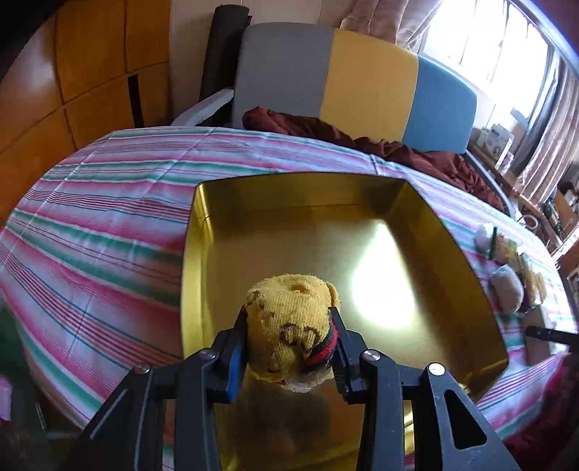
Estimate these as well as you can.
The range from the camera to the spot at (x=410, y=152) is 0.415 metres.
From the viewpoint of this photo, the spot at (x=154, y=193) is 0.279 metres away.
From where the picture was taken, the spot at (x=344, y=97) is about 0.720 metres away.
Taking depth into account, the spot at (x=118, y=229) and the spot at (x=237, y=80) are 0.847 metres apart.
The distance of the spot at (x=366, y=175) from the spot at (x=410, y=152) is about 0.274 metres.
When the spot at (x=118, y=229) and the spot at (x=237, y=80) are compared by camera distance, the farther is the spot at (x=237, y=80).
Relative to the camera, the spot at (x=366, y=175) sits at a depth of 0.259 metres.
